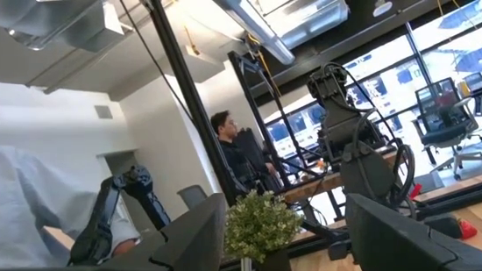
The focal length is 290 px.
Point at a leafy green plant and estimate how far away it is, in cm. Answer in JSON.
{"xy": [262, 223], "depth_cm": 62.8}
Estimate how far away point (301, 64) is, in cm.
441.1
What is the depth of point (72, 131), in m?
3.56
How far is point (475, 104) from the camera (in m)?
4.13
